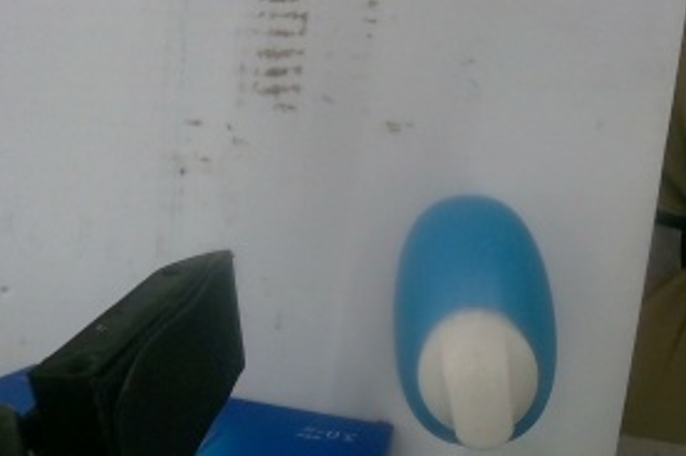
### To get to the white cap @ <479, 372>, what vertical direction in the photo does the blue bottle need to move in?
down

### Assess: is the white cap @ <479, 372> too wide for a finger spread of 8 cm?
no

### Should the blue bottle be slid right or left to be centred horizontally, assuming the camera doesn't move?
left

### If the camera stays put, does the white cap @ <479, 372> need to go right or left to end up horizontally centred?
left

